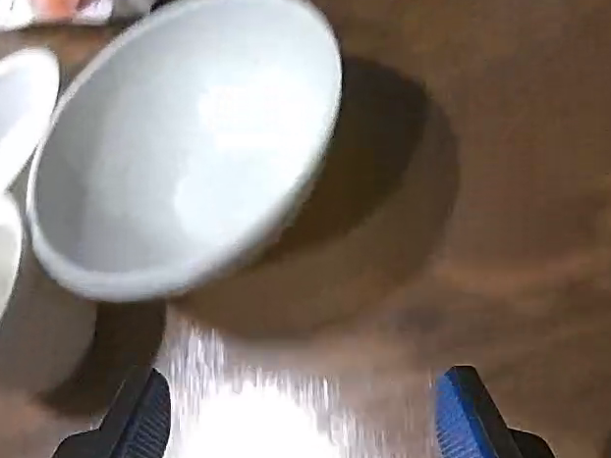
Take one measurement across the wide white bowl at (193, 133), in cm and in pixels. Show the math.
Actual size ≈ 14.0 cm
Edges: (54, 277), (320, 12)
Apparent size = sqrt((320 - 54)^2 + (277 - 12)^2) = 375 px
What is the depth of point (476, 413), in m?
0.100
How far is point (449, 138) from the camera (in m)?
0.244
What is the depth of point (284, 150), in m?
0.260
